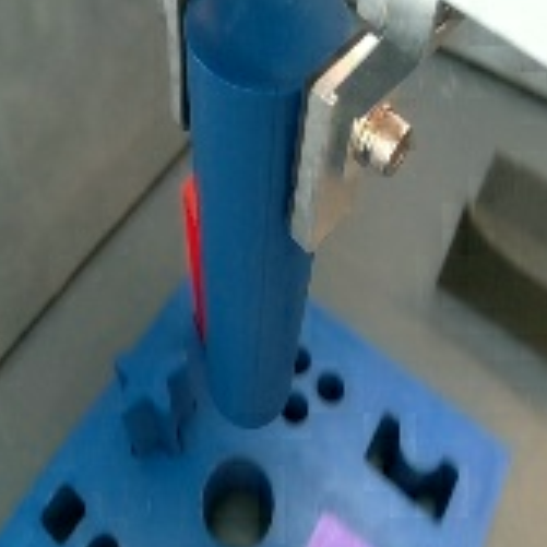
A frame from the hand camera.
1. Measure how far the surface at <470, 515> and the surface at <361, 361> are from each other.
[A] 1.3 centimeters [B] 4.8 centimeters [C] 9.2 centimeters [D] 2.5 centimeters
C
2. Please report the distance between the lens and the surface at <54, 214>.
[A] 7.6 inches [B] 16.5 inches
B
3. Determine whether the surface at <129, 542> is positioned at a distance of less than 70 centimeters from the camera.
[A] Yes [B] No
A
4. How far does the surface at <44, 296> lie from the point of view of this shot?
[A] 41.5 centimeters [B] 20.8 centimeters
A
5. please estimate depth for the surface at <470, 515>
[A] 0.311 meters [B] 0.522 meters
A
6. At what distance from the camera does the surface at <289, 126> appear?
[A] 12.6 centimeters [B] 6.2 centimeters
A
